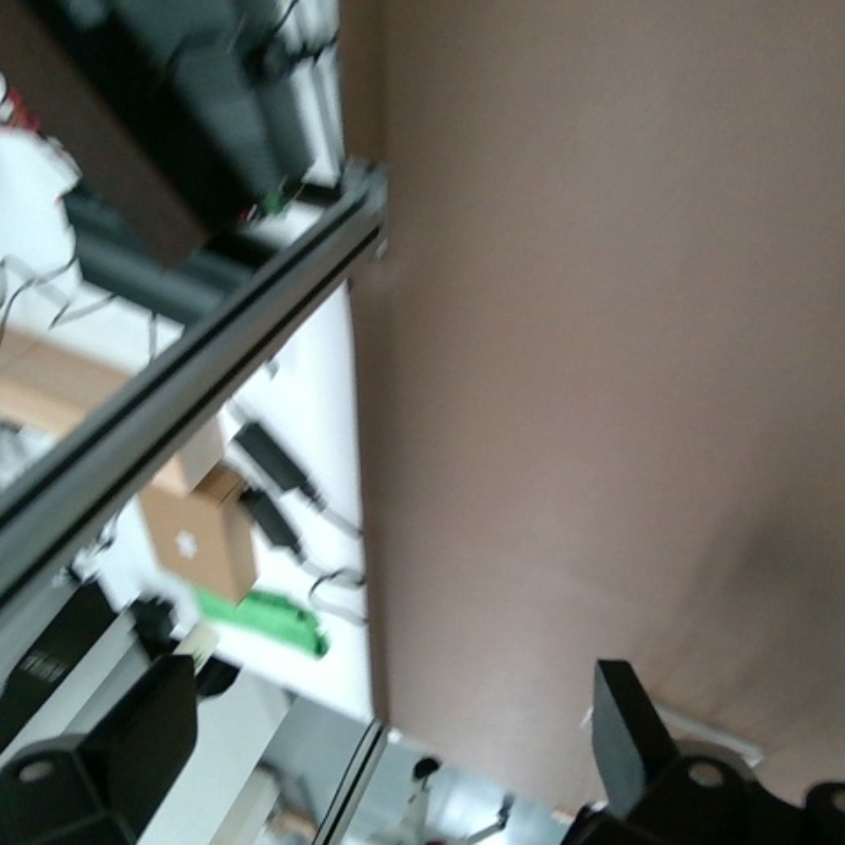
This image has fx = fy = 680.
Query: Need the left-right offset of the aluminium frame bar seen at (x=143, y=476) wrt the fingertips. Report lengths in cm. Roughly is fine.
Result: 14 cm left
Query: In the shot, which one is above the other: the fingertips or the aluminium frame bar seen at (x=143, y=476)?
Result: the aluminium frame bar seen at (x=143, y=476)
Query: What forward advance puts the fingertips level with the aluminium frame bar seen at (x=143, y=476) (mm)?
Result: about 174 mm
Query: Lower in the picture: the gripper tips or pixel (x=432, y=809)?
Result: pixel (x=432, y=809)
